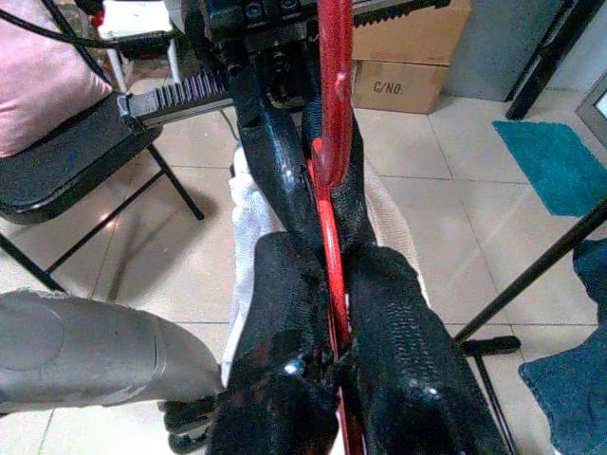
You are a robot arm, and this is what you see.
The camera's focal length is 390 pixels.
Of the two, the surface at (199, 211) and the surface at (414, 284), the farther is the surface at (199, 211).
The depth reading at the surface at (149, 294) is 99.5 centimetres.
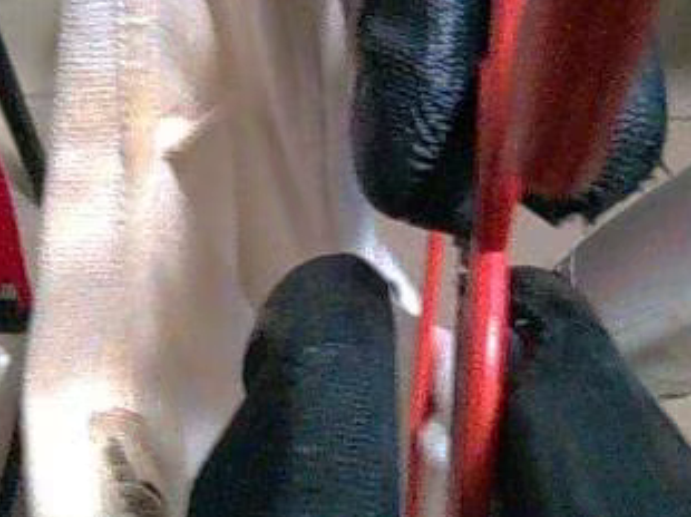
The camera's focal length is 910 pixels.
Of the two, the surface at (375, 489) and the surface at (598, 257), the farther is the surface at (598, 257).
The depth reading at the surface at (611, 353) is 7.7 centimetres.
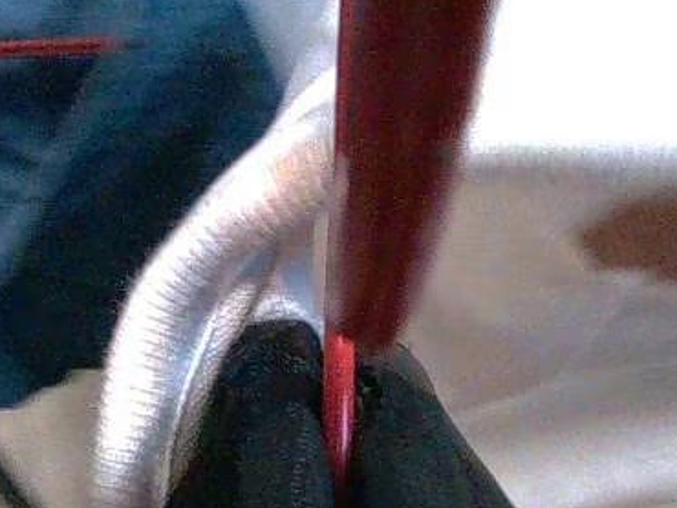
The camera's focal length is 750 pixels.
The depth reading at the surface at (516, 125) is 7.1 centimetres.
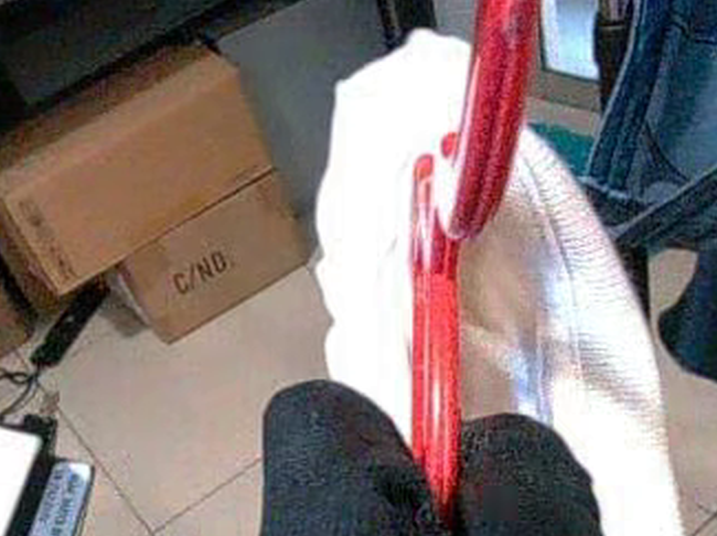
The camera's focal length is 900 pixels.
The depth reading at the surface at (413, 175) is 13.2 centimetres.
